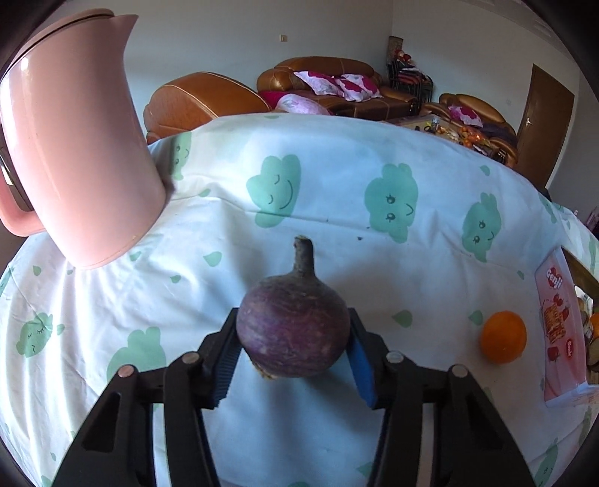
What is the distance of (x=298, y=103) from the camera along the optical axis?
99.1cm

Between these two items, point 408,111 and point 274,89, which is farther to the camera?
point 408,111

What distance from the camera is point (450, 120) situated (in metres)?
2.107

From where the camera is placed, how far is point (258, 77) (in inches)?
73.06

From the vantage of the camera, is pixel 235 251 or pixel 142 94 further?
pixel 142 94

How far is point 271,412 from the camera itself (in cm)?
9.2

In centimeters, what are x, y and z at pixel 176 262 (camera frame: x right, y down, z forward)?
(-8.1, 0.4, 14.7)

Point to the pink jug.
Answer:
(71, 142)

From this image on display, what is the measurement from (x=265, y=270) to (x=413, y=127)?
176.3cm

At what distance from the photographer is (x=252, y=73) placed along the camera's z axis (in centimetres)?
179.9

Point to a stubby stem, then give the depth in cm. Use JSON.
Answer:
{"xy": [304, 257], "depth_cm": 9.8}

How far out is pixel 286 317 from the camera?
0.082 meters

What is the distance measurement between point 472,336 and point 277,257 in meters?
0.148

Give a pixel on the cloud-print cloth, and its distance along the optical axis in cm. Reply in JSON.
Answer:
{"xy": [336, 187], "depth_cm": 17.3}

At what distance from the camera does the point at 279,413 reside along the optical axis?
92 millimetres

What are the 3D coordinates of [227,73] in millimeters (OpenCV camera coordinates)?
(-634, -1773, 1629)

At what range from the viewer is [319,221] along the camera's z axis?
0.586ft

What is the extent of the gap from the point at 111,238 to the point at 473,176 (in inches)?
12.47

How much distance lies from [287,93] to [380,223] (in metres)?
1.236

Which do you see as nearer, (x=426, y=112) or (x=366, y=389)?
(x=366, y=389)
